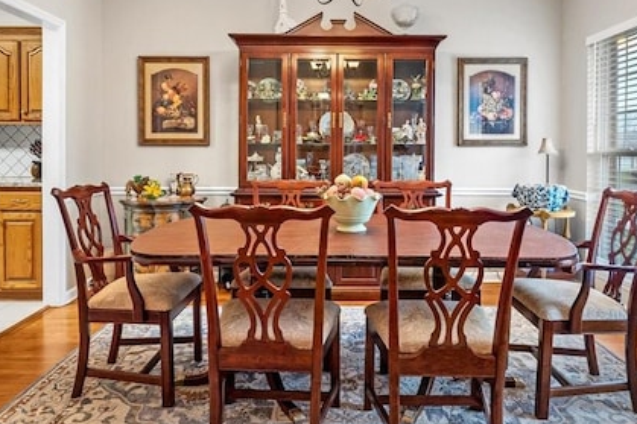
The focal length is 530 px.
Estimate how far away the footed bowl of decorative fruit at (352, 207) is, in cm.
250.8
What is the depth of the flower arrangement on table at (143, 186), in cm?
404.7
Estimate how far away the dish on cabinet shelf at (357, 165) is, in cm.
427.7
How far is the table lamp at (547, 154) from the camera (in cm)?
434.0
